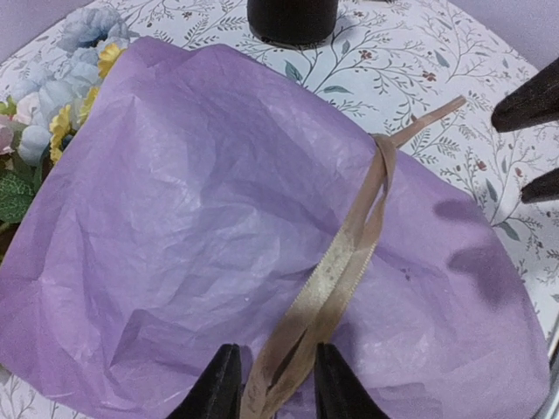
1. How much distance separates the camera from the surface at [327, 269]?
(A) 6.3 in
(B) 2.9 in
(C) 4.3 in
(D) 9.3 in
(C) 4.3 in
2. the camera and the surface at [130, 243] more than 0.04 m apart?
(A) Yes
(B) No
(A) Yes
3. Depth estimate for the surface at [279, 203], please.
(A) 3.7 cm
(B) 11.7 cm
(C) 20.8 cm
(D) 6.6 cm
(B) 11.7 cm
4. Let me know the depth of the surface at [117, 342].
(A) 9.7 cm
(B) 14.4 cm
(A) 9.7 cm
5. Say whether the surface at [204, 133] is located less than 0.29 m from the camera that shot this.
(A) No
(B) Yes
(B) Yes
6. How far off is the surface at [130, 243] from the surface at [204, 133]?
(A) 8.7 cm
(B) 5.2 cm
(B) 5.2 cm
